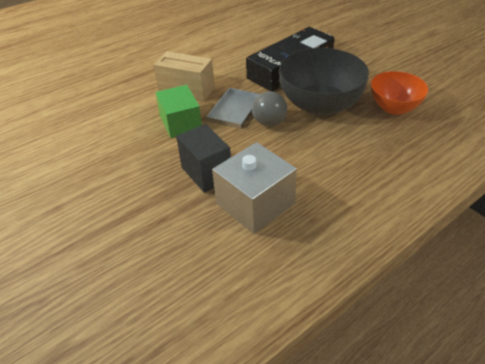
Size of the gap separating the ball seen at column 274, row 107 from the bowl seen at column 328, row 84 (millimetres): 10
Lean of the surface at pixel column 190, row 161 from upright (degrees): 0
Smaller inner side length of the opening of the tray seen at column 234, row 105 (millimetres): 59
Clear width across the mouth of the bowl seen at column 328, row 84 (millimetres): 145
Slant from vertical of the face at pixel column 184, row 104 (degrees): 88
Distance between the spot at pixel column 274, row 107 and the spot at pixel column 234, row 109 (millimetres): 99
